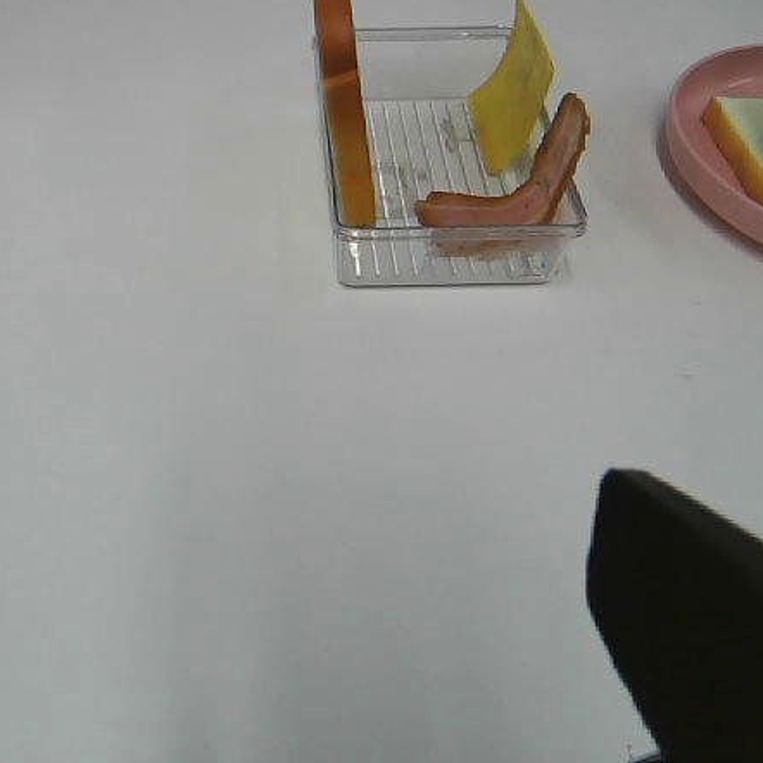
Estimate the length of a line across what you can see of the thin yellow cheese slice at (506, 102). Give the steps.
Physical size ≈ 8.3 cm
Opposite edges: (481, 156), (540, 31)
Size in the image = √((540 − 481)² + (156 − 31)²) = 138 px
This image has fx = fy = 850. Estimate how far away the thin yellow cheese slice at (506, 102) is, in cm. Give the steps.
Distance = focal length × physical size ÷ size in the image = 850 × 8.3 ÷ 138 = 51.1 cm
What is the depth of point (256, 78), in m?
0.611
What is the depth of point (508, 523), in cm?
38.7
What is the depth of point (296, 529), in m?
0.383
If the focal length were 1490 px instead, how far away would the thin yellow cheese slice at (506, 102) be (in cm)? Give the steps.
Distance = focal length × physical size ÷ size in the image = 1490 × 8.3 ÷ 138 = 89.6 cm
